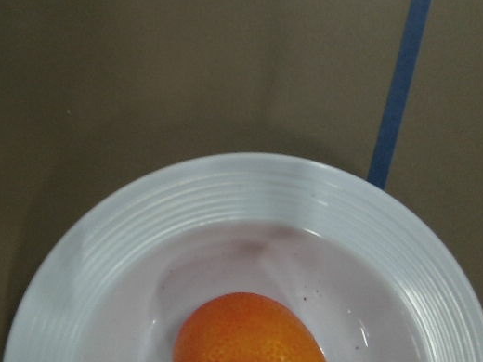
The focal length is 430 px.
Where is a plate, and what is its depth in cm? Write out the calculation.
Position in the image: (126, 255)
Endpoints: (40, 268), (460, 268)
Span in pixels = 460 - 40 = 420 px
True span ~ 18.2 cm
Depth = focal length * true span / span in pixels = 430 * 18.2 / 420 = 18.6 cm
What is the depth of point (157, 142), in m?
0.221
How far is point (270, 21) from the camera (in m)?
0.221
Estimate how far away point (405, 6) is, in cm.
22.2
